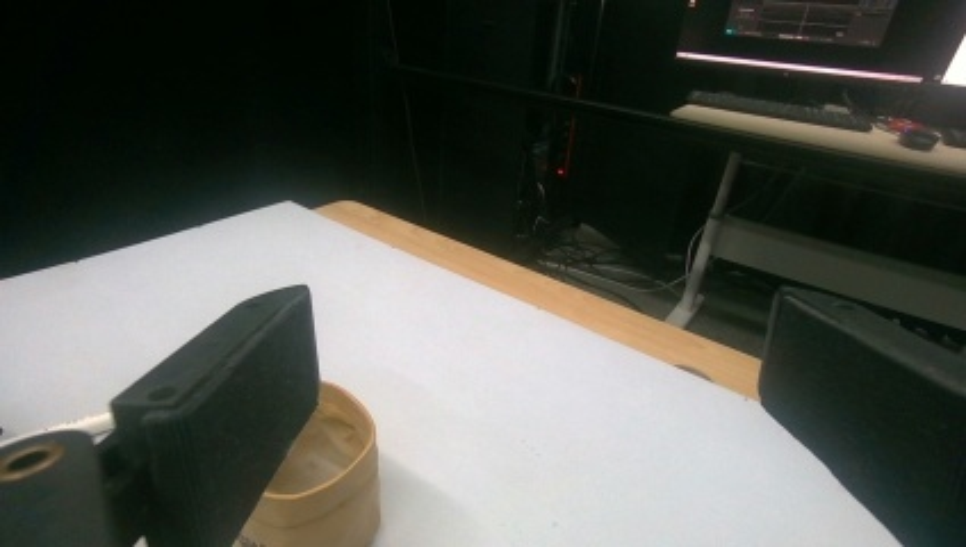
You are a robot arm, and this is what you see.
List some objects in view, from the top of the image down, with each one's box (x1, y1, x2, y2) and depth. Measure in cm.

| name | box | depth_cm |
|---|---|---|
| computer monitor | [677, 0, 966, 87] | 124.4 |
| black keyboard | [688, 91, 873, 132] | 122.8 |
| computer mouse | [898, 128, 939, 150] | 104.8 |
| brown cardboard cup | [237, 383, 380, 547] | 21.2 |

